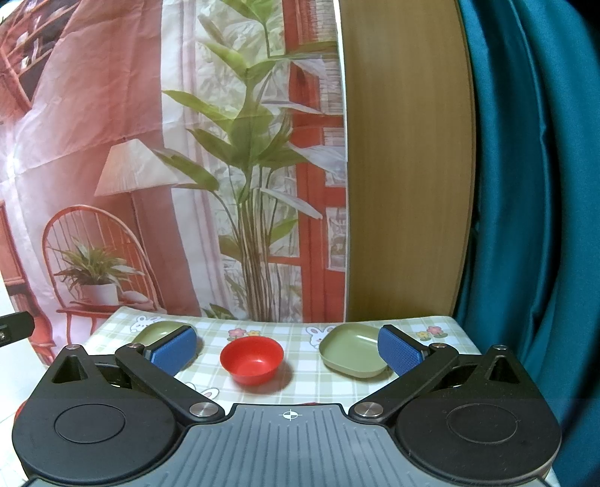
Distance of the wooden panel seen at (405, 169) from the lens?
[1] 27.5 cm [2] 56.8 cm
2

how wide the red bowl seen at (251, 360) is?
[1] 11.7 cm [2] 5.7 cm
1

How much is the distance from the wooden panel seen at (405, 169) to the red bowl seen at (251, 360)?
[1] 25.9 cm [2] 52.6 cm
2

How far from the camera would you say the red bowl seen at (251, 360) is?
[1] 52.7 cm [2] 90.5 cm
1

